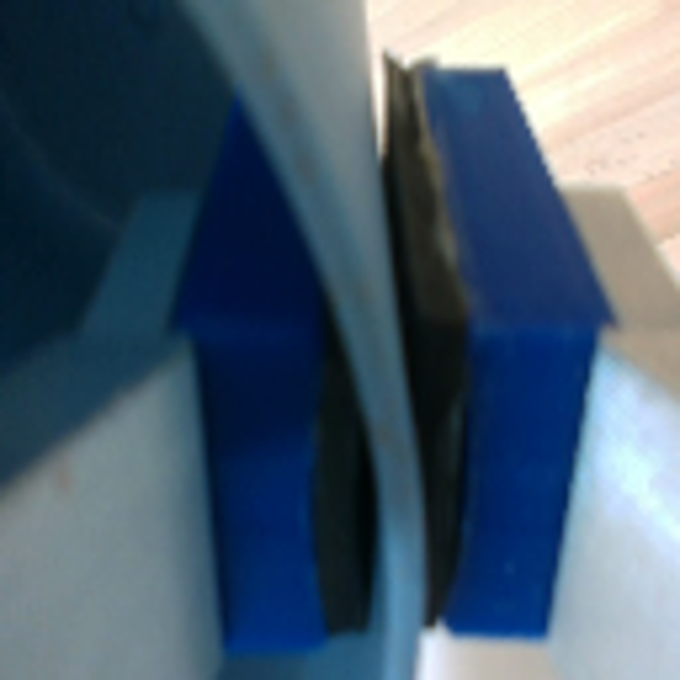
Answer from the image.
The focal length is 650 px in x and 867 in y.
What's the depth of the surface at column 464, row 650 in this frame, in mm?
Roughly 554 mm.

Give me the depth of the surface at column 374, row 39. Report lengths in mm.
Roughly 378 mm.

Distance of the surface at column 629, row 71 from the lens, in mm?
That's 383 mm.

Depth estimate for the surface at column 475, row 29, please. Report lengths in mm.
Looks like 376 mm.

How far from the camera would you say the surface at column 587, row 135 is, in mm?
About 400 mm.

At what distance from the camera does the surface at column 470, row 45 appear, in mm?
It's roughly 379 mm from the lens.

